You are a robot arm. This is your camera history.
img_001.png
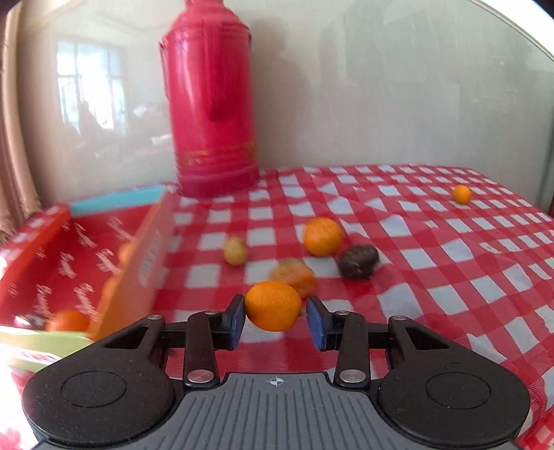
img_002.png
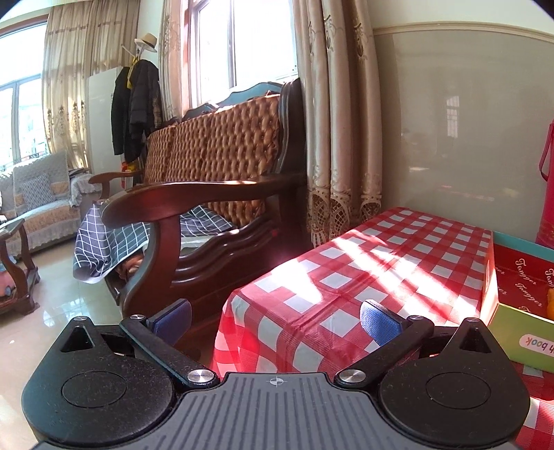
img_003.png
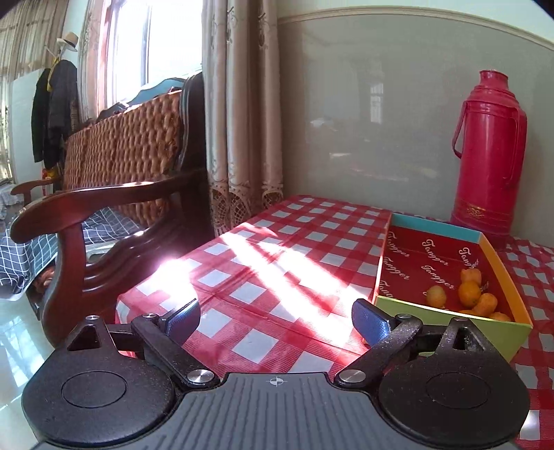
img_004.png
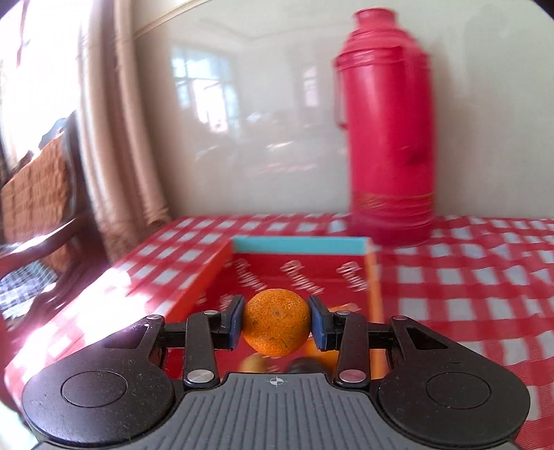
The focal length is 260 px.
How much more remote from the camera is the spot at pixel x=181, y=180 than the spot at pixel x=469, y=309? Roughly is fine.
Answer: Roughly 39cm.
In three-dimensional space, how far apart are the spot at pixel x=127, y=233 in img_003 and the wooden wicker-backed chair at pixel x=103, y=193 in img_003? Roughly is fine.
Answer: Somewhere around 29cm.
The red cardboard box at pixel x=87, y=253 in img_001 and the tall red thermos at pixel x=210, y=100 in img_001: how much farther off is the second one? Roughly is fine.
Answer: Around 5cm, I think.
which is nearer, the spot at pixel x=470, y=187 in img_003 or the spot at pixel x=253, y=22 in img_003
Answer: Should be the spot at pixel x=470, y=187 in img_003.
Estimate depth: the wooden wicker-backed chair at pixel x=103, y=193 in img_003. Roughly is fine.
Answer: 47cm, roughly.
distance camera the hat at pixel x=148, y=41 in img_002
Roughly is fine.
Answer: Close to 146cm.
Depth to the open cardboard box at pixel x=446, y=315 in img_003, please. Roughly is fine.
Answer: 17cm.
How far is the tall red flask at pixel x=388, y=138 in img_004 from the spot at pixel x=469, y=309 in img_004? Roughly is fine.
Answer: The distance is about 23cm.
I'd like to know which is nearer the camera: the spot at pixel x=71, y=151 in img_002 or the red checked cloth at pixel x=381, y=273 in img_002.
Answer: Going with the red checked cloth at pixel x=381, y=273 in img_002.
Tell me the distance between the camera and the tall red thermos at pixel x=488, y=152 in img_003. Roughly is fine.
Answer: About 33cm.
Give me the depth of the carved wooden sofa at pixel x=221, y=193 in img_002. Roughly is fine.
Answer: It's 59cm away.
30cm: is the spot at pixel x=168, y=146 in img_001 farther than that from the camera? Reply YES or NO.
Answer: YES
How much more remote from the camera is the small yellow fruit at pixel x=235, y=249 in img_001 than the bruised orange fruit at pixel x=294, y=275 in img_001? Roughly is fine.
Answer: Estimated 5cm.
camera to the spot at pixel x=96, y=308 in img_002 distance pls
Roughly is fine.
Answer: Estimated at 107cm.
